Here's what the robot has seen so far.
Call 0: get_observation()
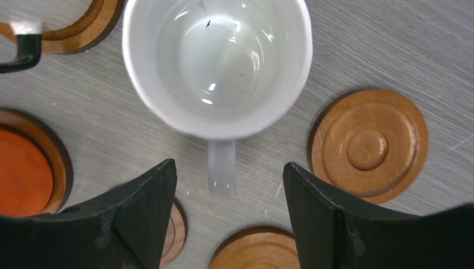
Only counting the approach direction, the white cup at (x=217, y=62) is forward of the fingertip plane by 3.6 inches.
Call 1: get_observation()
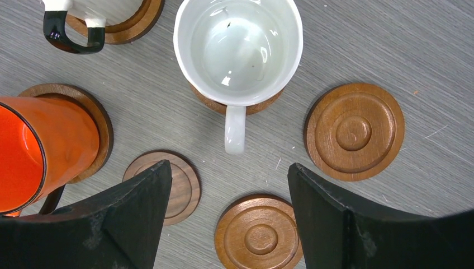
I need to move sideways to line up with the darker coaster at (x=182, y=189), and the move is 2.2 inches left.
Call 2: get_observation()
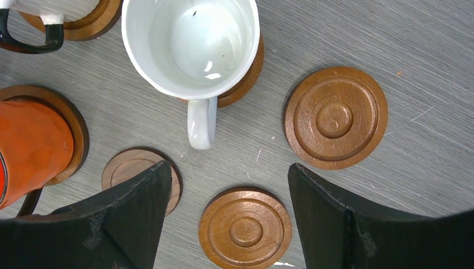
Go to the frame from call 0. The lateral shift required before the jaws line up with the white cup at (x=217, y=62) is 0.4 inches left.
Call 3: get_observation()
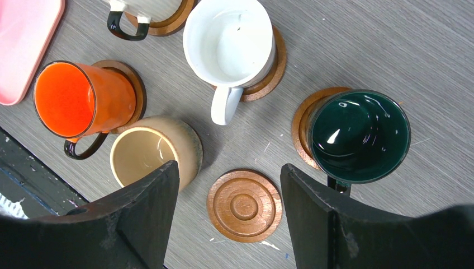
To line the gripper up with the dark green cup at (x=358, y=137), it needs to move 6.2 inches right.
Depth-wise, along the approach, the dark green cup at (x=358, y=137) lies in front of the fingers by 4.3 inches.
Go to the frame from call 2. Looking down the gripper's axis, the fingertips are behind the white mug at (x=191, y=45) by 5.6 inches.
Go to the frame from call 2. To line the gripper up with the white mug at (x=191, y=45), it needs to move 1.6 inches left.
